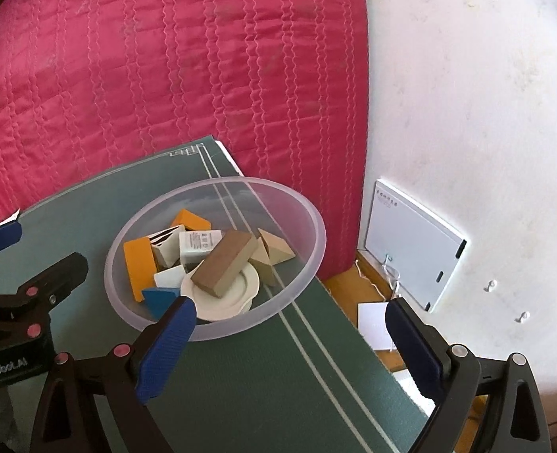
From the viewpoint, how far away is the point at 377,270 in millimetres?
965

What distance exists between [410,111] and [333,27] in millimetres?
338

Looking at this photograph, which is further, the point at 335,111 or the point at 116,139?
the point at 335,111

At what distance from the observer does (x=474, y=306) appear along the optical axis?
520 millimetres

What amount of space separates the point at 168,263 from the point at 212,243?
5.6 cm

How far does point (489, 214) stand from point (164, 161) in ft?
2.586

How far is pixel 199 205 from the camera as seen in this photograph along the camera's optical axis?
31.2 centimetres

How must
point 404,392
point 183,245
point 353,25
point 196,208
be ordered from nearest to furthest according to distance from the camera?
1. point 404,392
2. point 183,245
3. point 196,208
4. point 353,25

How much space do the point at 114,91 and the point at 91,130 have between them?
0.114m

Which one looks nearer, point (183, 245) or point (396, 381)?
point (396, 381)

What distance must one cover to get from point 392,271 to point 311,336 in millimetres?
804

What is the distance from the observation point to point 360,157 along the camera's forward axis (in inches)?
31.67

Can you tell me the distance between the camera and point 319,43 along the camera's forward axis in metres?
0.538

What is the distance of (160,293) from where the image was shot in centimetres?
17.7

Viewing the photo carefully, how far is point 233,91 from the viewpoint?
548 mm

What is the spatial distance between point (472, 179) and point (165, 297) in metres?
0.670

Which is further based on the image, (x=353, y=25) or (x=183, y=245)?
(x=353, y=25)

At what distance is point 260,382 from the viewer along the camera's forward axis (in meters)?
0.149

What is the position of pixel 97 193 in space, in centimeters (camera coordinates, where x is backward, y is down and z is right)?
(-41.4, -7.1, -38.4)

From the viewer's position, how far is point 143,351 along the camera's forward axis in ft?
0.219

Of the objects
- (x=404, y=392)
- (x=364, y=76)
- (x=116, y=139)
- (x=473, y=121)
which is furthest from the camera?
(x=364, y=76)

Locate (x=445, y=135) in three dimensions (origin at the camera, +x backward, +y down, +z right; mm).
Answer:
(-507, -243, 439)

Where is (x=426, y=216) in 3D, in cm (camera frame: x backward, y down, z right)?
(-63.8, -3.2, 44.2)
